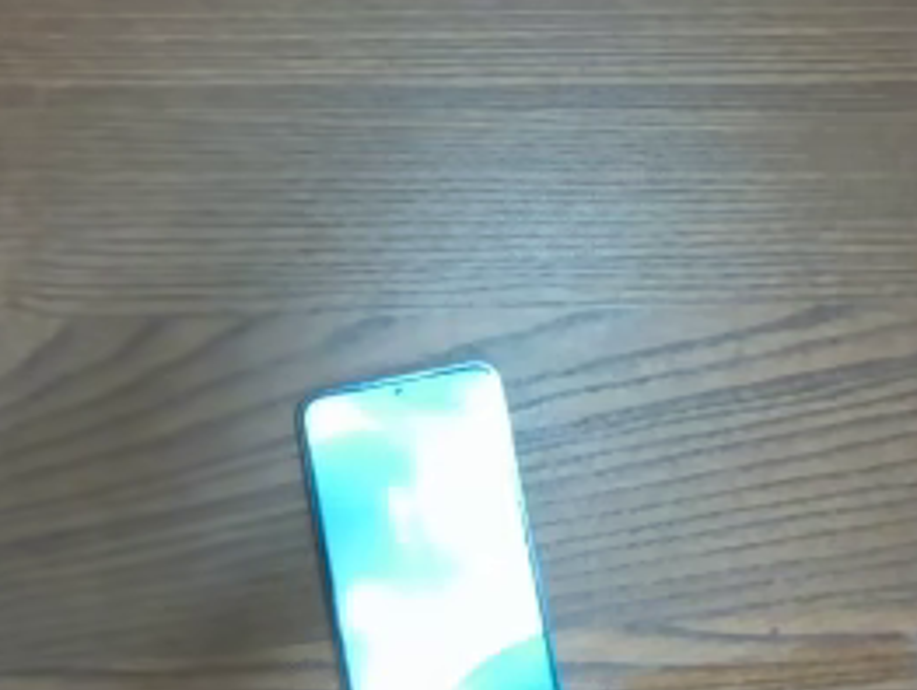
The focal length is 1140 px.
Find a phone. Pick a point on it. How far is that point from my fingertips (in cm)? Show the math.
Where the fingertips would meet: at (491, 625), depth ≈ 9.5 cm
Phone: at (411, 443), depth ≈ 42.2 cm
Ahead = object depth - fingertip depth = 42.2 - 9.5 = 32.7 cm
Right of the fingertips ≈ -3.3 cm
Down from the fingertips ≈ 4.8 cm
Total distance = √(ahead² + right² + down²) = √(32.7² + (-3.3)² + 4.8²) = 33.2 cm
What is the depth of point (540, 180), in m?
0.459
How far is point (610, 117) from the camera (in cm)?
47.0
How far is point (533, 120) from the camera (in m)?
0.464
